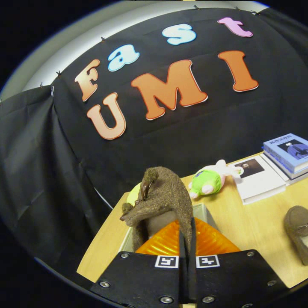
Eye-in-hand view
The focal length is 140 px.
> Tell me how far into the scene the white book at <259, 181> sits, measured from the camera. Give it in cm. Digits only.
37.5
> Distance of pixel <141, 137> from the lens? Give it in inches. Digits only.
33.3
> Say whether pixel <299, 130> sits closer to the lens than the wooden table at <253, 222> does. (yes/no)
no
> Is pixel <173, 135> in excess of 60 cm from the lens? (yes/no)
yes
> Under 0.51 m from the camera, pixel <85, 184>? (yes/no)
no
